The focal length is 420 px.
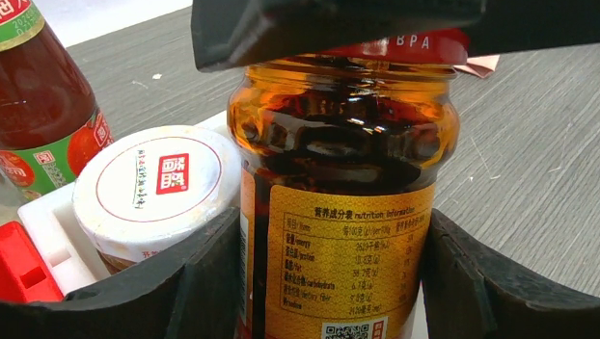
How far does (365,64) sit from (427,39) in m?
0.015

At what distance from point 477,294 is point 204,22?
78 mm

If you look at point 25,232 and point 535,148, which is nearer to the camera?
point 25,232

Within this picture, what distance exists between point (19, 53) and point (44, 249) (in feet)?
0.262

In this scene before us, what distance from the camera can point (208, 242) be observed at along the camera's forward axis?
111 mm

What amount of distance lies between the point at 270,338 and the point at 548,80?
37.2 cm

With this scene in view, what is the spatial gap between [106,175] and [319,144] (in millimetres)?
101

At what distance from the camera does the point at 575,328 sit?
47 mm

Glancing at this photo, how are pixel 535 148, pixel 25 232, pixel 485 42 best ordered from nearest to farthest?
pixel 485 42 → pixel 25 232 → pixel 535 148

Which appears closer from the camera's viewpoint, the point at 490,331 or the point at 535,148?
the point at 490,331

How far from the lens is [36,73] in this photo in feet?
0.602

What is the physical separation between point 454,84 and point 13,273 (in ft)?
1.112

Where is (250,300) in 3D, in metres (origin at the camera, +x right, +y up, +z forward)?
(-0.013, -0.036, 0.115)

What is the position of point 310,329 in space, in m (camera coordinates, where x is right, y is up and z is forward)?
(0.003, -0.041, 0.105)

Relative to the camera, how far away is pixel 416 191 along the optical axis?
0.100 meters

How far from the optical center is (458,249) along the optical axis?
100mm

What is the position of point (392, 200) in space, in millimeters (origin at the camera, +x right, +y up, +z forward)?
(22, -7, 97)

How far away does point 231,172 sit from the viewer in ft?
0.518

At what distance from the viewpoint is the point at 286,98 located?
3.72 inches

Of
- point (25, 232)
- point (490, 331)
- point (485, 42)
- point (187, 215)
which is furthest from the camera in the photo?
point (25, 232)

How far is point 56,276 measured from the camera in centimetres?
15.3

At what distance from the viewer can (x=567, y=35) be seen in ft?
0.337

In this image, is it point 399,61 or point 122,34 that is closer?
point 399,61
